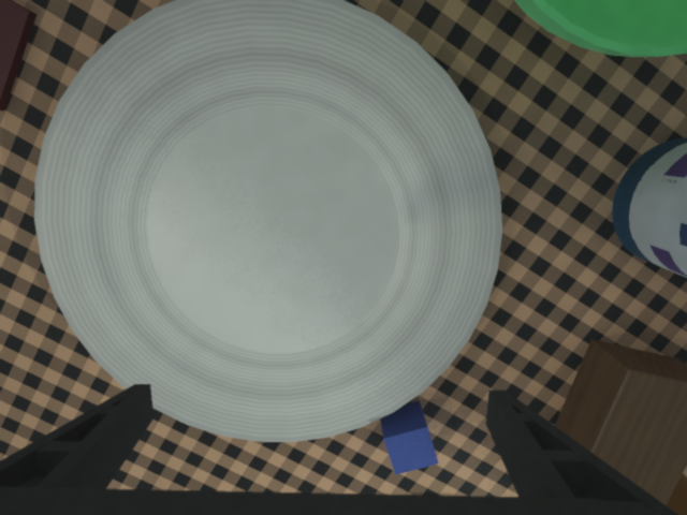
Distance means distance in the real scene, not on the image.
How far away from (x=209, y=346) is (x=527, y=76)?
0.737 feet

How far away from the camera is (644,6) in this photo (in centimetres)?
20.4

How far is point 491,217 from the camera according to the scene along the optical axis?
0.226m

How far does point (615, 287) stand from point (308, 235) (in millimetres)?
178

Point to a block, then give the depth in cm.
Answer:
(631,414), 23.5 cm

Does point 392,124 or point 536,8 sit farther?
point 392,124

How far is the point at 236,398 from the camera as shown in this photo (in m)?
0.258

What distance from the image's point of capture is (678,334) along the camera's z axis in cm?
26.3

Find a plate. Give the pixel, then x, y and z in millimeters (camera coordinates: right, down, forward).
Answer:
[268,215], at (-40, -23, 238)

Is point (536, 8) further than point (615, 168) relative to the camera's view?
No

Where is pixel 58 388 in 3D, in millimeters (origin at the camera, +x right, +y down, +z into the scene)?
(-174, 80, 270)

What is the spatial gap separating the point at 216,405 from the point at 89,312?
86mm

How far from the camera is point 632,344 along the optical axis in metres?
0.265

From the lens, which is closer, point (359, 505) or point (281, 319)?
point (359, 505)

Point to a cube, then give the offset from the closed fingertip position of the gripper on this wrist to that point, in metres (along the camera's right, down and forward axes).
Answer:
(408,439), offset (0.043, 0.064, 0.134)

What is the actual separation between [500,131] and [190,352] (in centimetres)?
21.0

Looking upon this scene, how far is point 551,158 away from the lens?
0.235 m

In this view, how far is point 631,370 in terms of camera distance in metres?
0.228

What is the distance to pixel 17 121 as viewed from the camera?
0.228m

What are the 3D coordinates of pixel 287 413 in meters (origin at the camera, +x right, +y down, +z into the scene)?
(-0.033, 0.091, 0.259)
